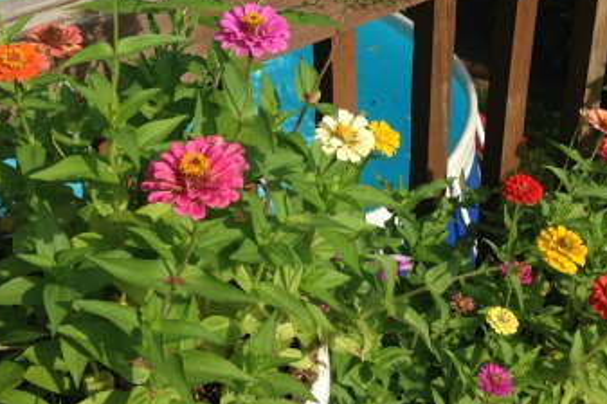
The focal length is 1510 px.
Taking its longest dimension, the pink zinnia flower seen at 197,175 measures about 84 mm.
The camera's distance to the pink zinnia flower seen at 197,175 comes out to 1190 mm.
